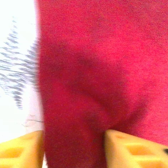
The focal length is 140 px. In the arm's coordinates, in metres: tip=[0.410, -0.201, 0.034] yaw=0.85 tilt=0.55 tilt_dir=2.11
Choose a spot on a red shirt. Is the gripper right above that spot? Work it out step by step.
Red shirt: pixel (110, 71)
Spot straight below the gripper: (74, 136)
Error right in the picture ≈ 0.027 m
Error up in the picture ≈ 0.045 m
Picture right, in the arm's axes = (cos(yaw), sin(yaw)) = (cos(0.85), sin(0.85)) = (0.660, 0.751)
Picture up, in the arm's axes = (-sin(yaw), cos(yaw)) = (-0.751, 0.660)
Move = error right * picture right + error up * picture up = 0.027 * (0.660, 0.751) + 0.045 * (-0.751, 0.660) = (-0.016, 0.050) m
New position = tip + move = (0.410, -0.201) + (-0.016, 0.050) = (0.394, -0.151) m
Distance to move = sqrt((-0.016)^2 + 0.050^2) = 0.052 m
Lined up (within 0.02 m)? 0.052 >= 0.02, so no
